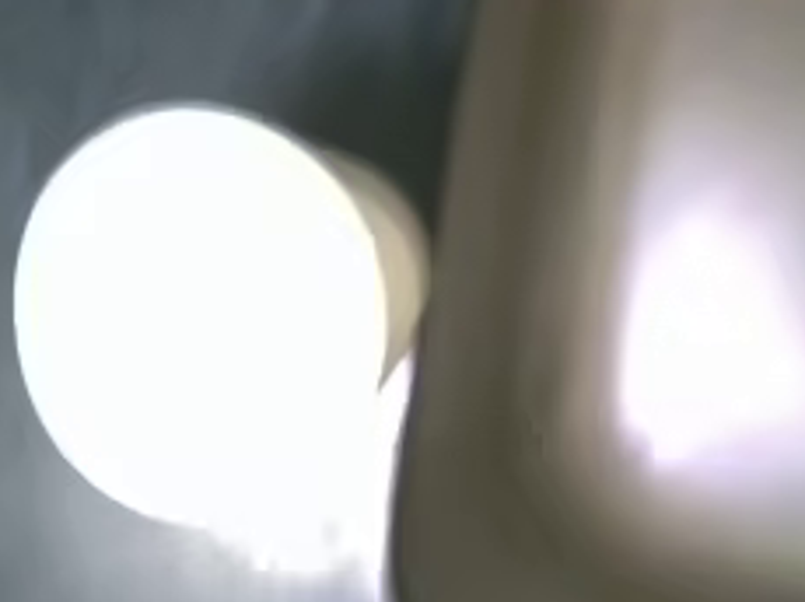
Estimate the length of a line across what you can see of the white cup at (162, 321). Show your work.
Real size ≈ 6.8 cm
Edge pixels: (17, 290), (390, 370)
Size in pixels = √((390 - 17)² + (370 - 290)²) = 381 px
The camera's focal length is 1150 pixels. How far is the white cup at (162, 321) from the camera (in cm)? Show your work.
Depth = focal length · real size / size in pixels = 1150 · 6.8 / 381 = 20.5 cm
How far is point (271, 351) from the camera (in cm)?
19.2
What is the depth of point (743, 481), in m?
0.272
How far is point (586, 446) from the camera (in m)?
0.281
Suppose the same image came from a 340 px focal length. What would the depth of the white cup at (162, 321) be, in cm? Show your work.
Depth = focal length · real size / size in pixels = 340 · 6.8 / 381 = 6.1 cm
